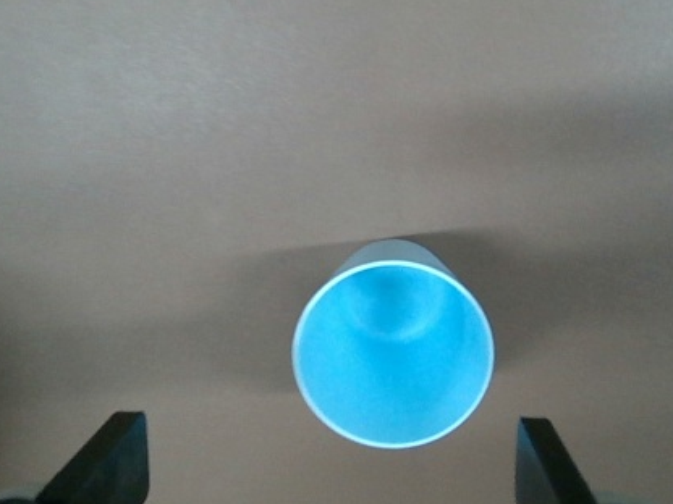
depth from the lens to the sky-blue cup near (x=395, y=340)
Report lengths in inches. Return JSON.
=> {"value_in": 12.9}
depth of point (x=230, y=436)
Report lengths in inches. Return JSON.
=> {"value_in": 13.8}
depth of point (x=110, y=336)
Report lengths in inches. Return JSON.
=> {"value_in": 13.4}
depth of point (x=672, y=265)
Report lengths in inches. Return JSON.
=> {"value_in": 12.1}
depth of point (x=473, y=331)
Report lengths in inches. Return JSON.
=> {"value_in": 10.5}
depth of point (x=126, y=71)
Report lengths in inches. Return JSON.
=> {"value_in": 12.0}
